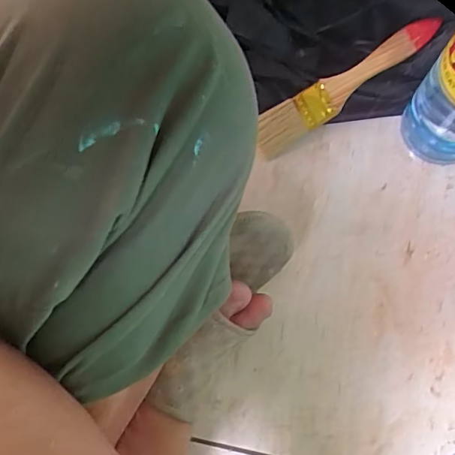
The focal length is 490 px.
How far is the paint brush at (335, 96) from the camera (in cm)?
41.9
